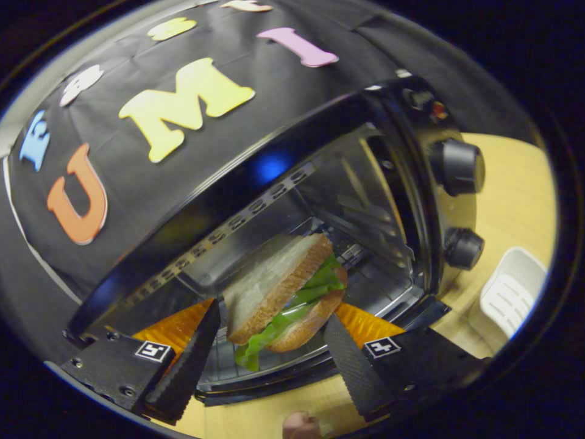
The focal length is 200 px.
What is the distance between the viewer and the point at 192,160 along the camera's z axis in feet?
1.449

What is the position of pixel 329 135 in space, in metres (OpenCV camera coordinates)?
(0.015, -0.037, 0.070)

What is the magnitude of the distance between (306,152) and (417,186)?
57 mm

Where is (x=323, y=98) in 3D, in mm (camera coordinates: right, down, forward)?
(110, -411, 483)

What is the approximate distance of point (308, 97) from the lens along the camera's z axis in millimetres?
471

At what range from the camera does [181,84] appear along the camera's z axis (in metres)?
0.375

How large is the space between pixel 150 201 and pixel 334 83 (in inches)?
27.24

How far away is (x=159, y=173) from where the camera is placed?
0.423 metres

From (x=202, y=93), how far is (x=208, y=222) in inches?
22.38

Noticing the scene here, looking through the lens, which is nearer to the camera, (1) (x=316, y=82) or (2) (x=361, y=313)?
(2) (x=361, y=313)

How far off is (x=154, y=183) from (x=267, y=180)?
20.13 inches

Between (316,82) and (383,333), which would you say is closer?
(383,333)

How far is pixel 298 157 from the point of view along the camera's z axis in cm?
7.0

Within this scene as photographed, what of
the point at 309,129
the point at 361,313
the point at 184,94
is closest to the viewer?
the point at 309,129

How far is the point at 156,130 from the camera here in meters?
0.393

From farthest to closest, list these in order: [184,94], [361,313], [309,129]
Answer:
[184,94], [361,313], [309,129]

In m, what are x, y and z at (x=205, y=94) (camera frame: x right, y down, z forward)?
(-0.226, -0.404, 0.407)

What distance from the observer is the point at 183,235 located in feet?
0.222

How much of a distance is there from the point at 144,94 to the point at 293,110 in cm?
46.5

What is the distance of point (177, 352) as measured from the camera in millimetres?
61

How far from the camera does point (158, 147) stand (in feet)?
1.335

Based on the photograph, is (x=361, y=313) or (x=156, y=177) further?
(x=156, y=177)

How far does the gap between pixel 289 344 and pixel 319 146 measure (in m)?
0.127
